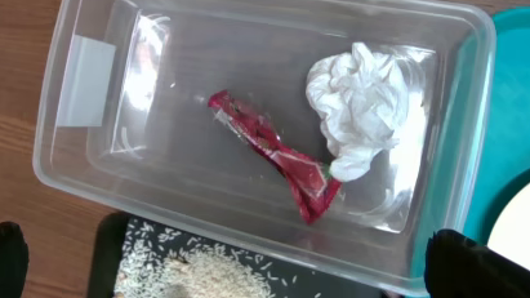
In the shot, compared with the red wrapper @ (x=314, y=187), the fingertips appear lower.
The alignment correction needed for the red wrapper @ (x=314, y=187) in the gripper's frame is 0.07 m right and 0.15 m down.
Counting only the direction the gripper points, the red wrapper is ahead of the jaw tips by 0.21 m.
